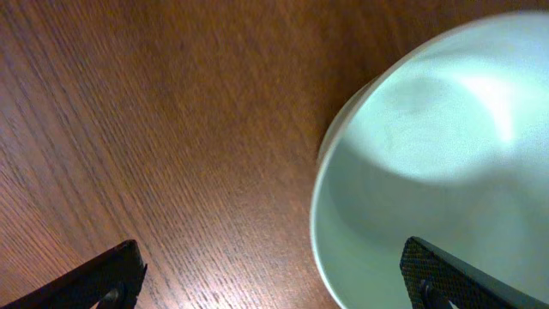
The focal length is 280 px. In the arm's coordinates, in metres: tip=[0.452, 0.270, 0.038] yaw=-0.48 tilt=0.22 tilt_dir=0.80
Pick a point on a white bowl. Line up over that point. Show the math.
White bowl: at (433, 159)
Spot straight below the gripper: (268, 199)
Gap right in the image ≈ 0.083 m
Gap up in the image ≈ 0.021 m
Image right, in the arm's axes = (cos(yaw), sin(yaw)) = (cos(-0.48), sin(-0.48)) = (0.887, -0.462)
Image up, in the arm's axes = (-sin(yaw), cos(yaw)) = (0.462, 0.887)
Move = gap right × image right + gap up × image up = 0.083 × (0.887, -0.462) + 0.021 × (0.462, 0.887) = (0.083, -0.020) m
New position = tip + move = (0.452, 0.270) + (0.083, -0.020) = (0.535, 0.250) m
Length of the move = √(0.083² + (-0.020)²) = 0.085 m
Lined up already (within 0.02 m)? 0.085 ≥ 0.02, so no
